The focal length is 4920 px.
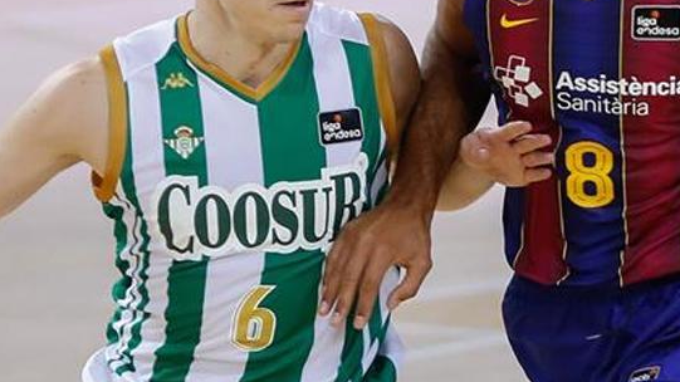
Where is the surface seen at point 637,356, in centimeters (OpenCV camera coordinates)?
(60, 33, 992)

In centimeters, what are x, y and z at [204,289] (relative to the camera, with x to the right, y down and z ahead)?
(-25, 18, 920)

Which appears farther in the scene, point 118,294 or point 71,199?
point 71,199

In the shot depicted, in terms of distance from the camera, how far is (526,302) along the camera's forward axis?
1037 cm

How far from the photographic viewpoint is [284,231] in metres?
9.23

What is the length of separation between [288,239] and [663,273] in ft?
3.42

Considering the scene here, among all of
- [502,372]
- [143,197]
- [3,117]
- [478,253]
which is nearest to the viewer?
[143,197]

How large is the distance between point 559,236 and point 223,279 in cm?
112

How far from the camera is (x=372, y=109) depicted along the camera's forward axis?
948 cm

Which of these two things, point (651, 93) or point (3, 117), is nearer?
point (651, 93)

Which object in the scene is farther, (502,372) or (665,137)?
(502,372)

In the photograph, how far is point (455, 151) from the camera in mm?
9622

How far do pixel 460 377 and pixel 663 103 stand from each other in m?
5.50

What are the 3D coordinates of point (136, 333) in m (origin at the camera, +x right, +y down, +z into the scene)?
(-0.39, 0.27, 9.34)

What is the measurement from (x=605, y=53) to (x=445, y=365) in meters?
5.80

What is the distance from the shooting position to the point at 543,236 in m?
10.1

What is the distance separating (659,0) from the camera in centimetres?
978

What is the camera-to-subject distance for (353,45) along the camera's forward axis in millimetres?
9561

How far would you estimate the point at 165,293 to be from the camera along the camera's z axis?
9264 mm

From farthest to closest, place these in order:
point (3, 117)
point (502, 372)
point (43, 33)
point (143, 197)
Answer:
point (43, 33) > point (3, 117) > point (502, 372) > point (143, 197)

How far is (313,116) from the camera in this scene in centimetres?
930

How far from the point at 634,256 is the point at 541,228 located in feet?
0.79

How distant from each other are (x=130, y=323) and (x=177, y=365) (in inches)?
7.3
